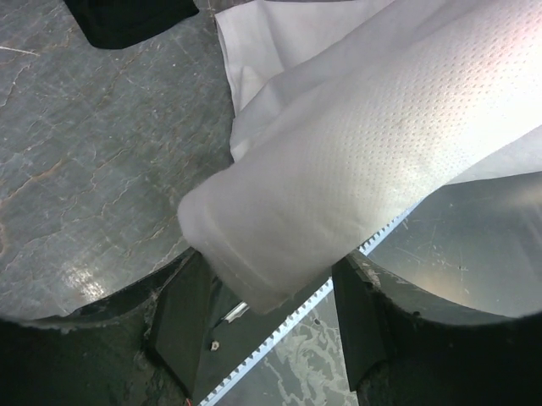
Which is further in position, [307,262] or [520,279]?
[520,279]

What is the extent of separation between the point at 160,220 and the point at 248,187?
291 millimetres

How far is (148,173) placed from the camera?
0.373 metres

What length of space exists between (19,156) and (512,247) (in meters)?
0.726

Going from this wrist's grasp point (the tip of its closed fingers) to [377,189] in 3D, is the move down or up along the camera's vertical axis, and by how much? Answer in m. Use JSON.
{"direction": "up", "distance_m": 0.023}

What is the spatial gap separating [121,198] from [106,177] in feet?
0.091

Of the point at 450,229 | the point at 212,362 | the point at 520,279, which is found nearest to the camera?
the point at 212,362

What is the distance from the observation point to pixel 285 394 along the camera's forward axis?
0.398 metres

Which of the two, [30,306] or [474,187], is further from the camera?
[474,187]

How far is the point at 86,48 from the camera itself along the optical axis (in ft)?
1.195

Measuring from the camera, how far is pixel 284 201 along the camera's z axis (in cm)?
10.1

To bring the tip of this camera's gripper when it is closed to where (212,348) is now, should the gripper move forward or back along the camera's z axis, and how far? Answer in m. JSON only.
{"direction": "forward", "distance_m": 0.220}

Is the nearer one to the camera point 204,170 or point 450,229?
point 204,170

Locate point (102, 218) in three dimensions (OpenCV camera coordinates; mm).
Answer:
(-186, 17, 351)

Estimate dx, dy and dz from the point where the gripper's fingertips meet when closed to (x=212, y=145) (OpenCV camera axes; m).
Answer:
(-0.076, -0.088, 0.254)

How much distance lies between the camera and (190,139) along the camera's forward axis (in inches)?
15.52

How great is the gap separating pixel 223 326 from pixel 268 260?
0.297 meters

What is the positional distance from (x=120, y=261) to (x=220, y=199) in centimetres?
28.6

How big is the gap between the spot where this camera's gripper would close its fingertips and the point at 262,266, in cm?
3.2

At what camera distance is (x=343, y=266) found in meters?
0.119

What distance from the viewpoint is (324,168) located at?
0.301 feet

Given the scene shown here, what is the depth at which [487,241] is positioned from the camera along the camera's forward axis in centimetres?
55.0

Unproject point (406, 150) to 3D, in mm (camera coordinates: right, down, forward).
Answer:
(32, -13, 82)

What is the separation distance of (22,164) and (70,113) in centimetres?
7.1

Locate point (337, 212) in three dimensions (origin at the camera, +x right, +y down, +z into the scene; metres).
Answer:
(0.018, 0.003, 0.096)

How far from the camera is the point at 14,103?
0.334m

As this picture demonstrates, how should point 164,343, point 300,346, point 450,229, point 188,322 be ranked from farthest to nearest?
1. point 450,229
2. point 300,346
3. point 188,322
4. point 164,343
